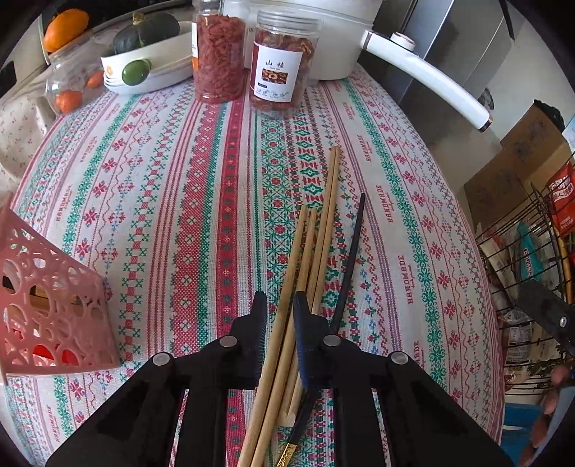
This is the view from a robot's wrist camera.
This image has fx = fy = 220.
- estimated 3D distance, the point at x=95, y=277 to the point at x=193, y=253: 3 in
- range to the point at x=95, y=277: 4 in
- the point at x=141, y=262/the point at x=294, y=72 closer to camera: The point at x=141, y=262
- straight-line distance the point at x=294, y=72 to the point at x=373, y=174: 5 in
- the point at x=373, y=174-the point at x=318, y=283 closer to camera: The point at x=318, y=283
